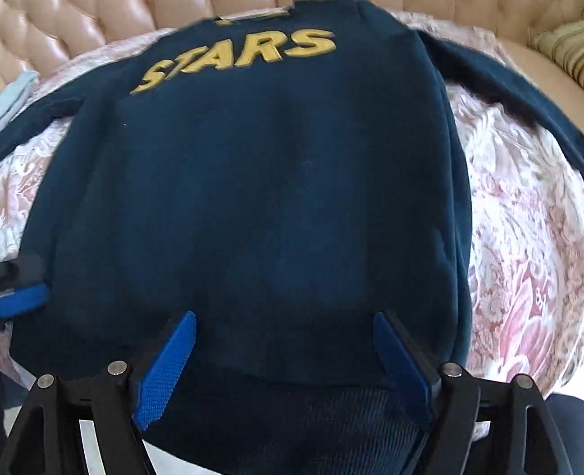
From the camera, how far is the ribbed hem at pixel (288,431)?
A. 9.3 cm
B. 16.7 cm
A. 9.3 cm
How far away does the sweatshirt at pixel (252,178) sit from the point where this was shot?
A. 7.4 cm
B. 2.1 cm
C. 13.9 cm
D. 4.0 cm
C. 13.9 cm
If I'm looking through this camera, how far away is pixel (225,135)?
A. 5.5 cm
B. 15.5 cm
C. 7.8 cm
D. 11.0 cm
B. 15.5 cm
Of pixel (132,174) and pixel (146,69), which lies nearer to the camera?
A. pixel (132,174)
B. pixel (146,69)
A. pixel (132,174)
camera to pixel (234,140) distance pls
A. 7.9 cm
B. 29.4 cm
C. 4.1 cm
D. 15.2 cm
D. 15.2 cm
